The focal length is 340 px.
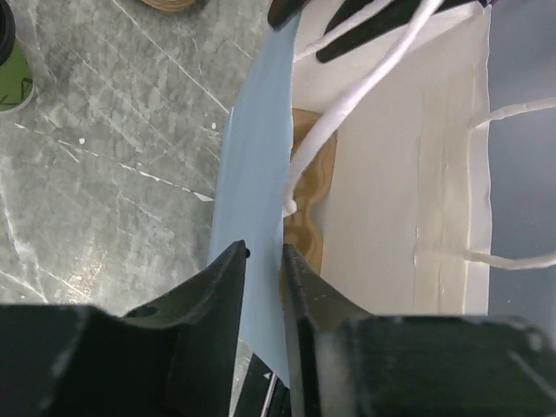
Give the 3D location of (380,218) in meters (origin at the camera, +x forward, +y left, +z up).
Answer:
(0.278, -0.084, -0.006)

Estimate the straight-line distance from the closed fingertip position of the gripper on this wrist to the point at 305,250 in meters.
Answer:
0.226

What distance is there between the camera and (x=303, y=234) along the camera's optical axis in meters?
0.372

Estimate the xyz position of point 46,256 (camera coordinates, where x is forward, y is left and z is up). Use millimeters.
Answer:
(335, 230, -46)

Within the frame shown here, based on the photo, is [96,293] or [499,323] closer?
[499,323]

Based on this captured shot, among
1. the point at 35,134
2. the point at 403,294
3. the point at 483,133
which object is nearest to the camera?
the point at 483,133

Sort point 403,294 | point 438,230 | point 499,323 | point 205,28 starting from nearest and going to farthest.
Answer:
point 499,323, point 438,230, point 403,294, point 205,28

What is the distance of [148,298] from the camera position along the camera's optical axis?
36.4cm

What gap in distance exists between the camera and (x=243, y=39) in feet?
1.418

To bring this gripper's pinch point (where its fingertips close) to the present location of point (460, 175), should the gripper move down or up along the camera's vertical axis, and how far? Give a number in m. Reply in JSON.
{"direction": "up", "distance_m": 0.039}

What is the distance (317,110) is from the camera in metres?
0.380

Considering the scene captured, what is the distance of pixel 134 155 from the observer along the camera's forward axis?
1.225ft

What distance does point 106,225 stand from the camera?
35.7 centimetres

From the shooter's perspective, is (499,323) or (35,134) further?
(35,134)

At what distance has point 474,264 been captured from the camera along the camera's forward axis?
193mm

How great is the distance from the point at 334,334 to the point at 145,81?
0.411 m

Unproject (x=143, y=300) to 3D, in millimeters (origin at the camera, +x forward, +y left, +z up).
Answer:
(363, 143, -96)

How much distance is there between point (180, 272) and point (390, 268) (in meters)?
0.229

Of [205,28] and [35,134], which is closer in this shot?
[35,134]

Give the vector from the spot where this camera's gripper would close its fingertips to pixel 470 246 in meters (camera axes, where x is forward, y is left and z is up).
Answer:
(0.046, -0.118, -0.003)

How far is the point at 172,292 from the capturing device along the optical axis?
3.56 inches

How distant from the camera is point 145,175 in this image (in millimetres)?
376

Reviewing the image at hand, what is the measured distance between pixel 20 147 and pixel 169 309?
35.9 cm

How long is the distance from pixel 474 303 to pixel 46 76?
433 millimetres

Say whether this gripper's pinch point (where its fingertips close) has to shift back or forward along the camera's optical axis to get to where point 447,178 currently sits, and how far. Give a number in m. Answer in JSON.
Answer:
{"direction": "forward", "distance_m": 0.065}

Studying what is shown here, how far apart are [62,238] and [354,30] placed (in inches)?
13.13

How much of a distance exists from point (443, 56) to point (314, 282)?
0.201 meters
